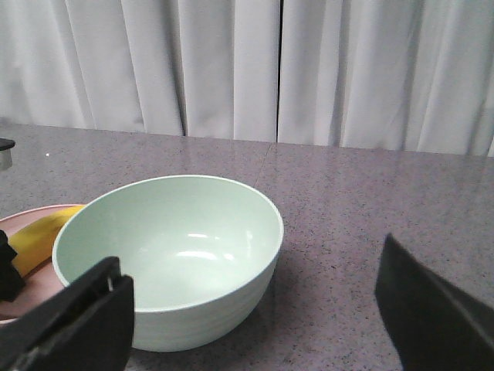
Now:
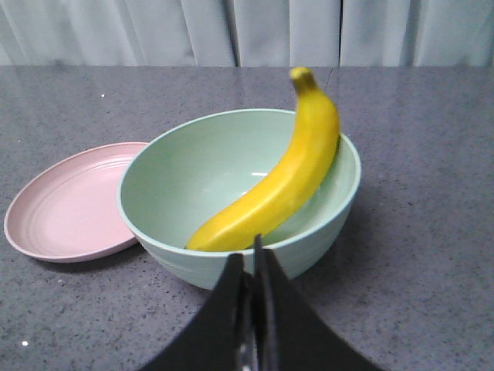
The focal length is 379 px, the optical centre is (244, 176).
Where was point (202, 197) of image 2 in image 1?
[140, 257]
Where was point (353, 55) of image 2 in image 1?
[288, 134]
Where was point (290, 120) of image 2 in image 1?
[228, 186]
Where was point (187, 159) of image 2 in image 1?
[128, 219]
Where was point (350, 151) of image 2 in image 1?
[275, 215]
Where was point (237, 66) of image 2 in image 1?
[184, 136]
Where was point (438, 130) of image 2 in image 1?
[358, 202]
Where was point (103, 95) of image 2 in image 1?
[47, 154]
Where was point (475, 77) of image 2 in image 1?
[391, 159]
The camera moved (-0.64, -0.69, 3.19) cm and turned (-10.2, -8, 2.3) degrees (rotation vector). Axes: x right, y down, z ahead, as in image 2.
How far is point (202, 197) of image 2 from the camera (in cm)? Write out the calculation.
In image 1: (140, 257)
Lens distortion: small
Corrected for the turn = (140, 257) rotated by (10.2, 8, -2.3) degrees = (199, 190)
Shift in y = 190 − 197 = -7 px, too small to triangulate
Depth ≈ 39.8 cm
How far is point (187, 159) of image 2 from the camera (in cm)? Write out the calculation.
In image 1: (128, 219)
Lens distortion: small
Corrected for the turn = (128, 219) rotated by (10.2, 8, -2.3) degrees = (185, 154)
Shift in y = 154 − 159 = -5 px, too small to triangulate
Depth ≈ 39.0 cm
